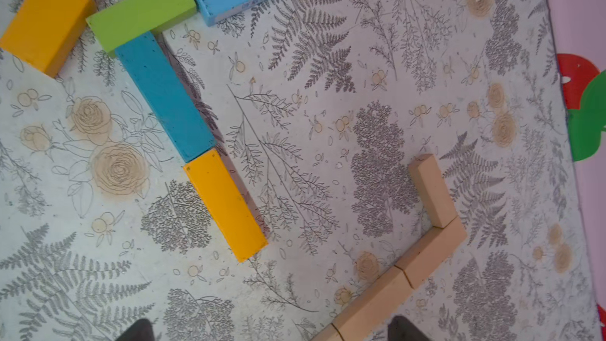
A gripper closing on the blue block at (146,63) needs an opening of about 2.8 cm.
